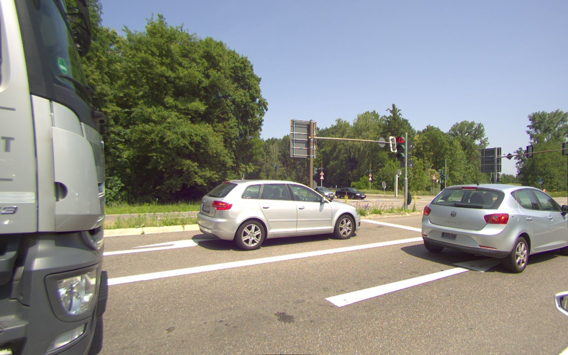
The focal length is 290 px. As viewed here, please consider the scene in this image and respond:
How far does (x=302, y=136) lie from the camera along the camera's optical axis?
2361 cm

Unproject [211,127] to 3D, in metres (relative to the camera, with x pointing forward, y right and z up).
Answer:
(26.04, -6.67, 4.49)

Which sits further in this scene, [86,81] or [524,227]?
[524,227]

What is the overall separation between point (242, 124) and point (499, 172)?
33584 millimetres

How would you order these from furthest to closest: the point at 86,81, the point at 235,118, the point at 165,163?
the point at 235,118 → the point at 165,163 → the point at 86,81

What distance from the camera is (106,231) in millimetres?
7023

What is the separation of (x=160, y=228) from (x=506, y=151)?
43.0m

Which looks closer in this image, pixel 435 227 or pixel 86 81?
pixel 86 81

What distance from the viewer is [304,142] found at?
2372cm

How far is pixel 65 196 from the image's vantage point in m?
1.59

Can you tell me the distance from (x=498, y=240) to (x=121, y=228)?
8.01 metres

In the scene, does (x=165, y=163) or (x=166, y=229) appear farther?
(x=165, y=163)

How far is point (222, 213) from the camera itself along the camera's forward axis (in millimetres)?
5773

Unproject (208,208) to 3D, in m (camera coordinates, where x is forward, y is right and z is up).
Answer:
(6.07, -1.62, -0.58)

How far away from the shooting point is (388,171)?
203 ft

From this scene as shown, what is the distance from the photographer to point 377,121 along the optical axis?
247 feet

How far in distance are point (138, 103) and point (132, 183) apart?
22.3ft

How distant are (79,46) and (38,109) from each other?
418mm

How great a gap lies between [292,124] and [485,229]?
1932 centimetres

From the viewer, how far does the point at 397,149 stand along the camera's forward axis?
13638 millimetres

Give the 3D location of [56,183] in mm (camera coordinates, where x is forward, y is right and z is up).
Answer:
(1579, -1247, -18)

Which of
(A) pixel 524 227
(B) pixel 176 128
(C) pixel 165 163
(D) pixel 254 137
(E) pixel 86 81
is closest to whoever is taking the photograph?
(E) pixel 86 81

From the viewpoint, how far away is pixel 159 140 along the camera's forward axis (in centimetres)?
2080
